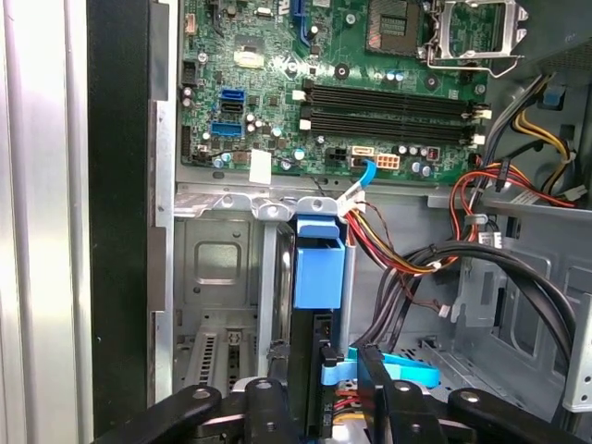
The point at (475, 222) vs the point @ (316, 278): how much deeper into the scene is the first? [centimetres] Answer in a sentence.
Measured from the camera, the point at (475, 222) sits behind the point @ (316, 278) by 13.0 centimetres.
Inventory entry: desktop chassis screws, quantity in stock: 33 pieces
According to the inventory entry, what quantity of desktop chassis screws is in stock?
33 pieces
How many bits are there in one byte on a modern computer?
Eight bits
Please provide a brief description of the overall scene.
The photo shows the interior of an open desktop computer case, with a green circuit board in the upper part and bundles of cables on the right. Blue plastic parts are visible near the middle of the metal chassis. Black gripper fingers extend into view from the bottom edge.
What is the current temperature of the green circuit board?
The temperature of the board cannot be determined from a photo.
please estimate depth for the point at (430, 429)
[centimetres] Answer in a sentence.
The point at (430, 429) appears at a camera distance of 8.4 centimetres.
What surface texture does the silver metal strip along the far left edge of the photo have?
It has straight ridges running along its length.
For this image, determine the depth of the point at (192, 258). [centimetres] Answer in a sentence.
The point at (192, 258) is at a depth of 30.2 centimetres.
